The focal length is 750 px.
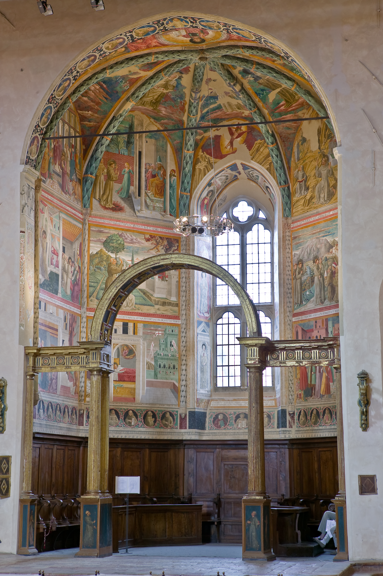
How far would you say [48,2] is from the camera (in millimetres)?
18234

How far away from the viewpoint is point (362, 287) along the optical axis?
15727 mm

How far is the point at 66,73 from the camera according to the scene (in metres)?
17.9

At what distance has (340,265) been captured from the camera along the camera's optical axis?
16.0 meters

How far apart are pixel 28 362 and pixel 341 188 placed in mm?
7930

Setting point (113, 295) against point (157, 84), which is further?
point (157, 84)

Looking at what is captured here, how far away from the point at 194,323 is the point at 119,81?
24.3ft

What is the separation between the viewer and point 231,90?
22297 millimetres

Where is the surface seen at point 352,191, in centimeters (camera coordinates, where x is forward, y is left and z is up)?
(1614, -347, 206)

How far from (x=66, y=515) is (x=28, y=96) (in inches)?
414

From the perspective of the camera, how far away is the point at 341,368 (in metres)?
15.8

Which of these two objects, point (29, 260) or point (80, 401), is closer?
point (29, 260)

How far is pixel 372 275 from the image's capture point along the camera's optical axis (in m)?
15.7

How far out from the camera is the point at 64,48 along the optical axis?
1788cm

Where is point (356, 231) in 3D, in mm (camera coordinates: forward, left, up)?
(15977, -3520, 1203)

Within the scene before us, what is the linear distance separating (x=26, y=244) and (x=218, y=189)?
28.9ft

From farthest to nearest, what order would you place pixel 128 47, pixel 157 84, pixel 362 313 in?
pixel 157 84 > pixel 128 47 > pixel 362 313

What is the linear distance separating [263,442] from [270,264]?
8433 mm

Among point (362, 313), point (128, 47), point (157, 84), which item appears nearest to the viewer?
point (362, 313)

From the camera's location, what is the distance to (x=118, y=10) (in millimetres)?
17781

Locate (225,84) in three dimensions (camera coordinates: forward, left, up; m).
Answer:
(22.11, -1.01, 6.00)

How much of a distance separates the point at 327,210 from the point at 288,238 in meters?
1.47
